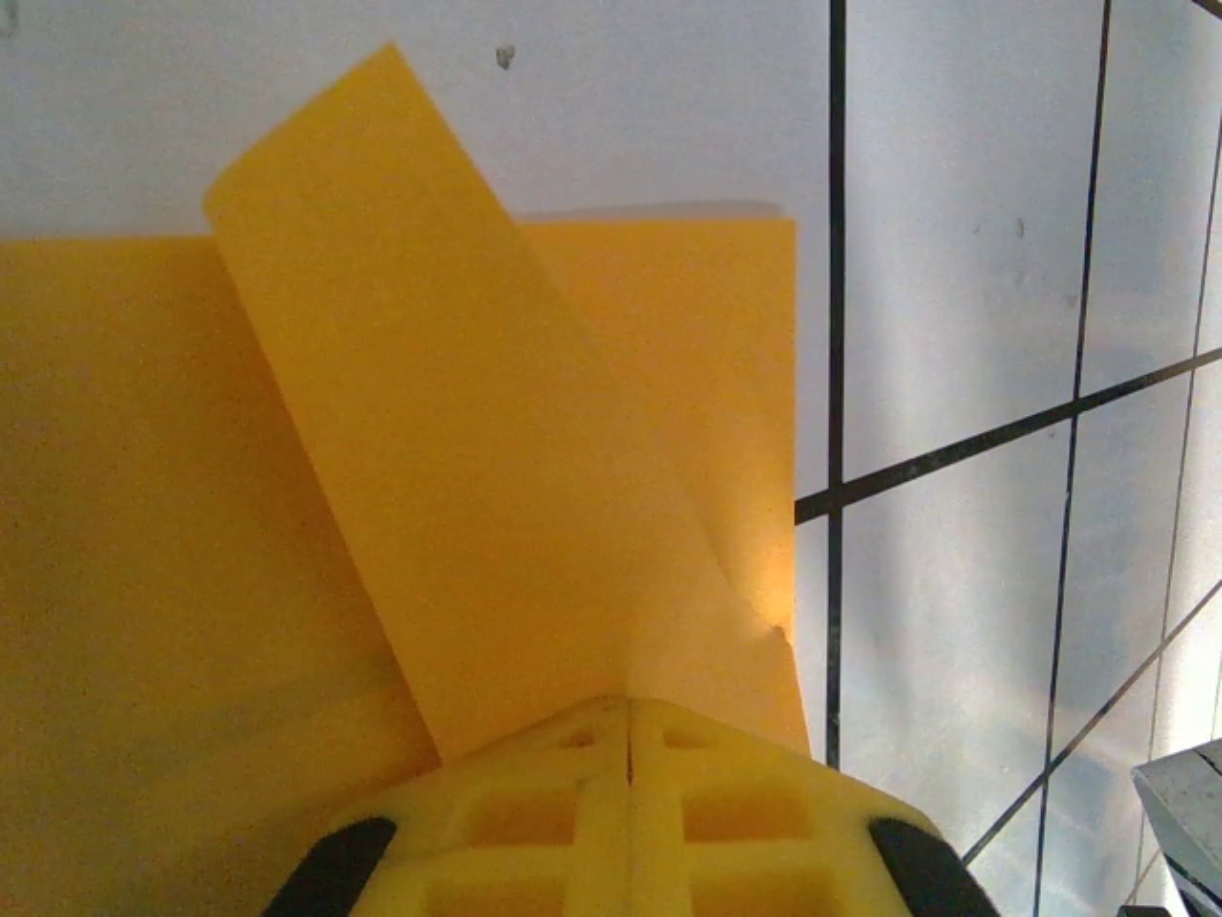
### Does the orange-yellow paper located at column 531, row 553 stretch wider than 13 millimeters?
Yes.

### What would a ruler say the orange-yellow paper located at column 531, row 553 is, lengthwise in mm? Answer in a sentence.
The true length of the orange-yellow paper located at column 531, row 553, not its pixel size, is 64 millimeters.

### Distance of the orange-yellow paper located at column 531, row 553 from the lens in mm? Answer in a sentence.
From the lens, the orange-yellow paper located at column 531, row 553 is about 75 millimeters away.

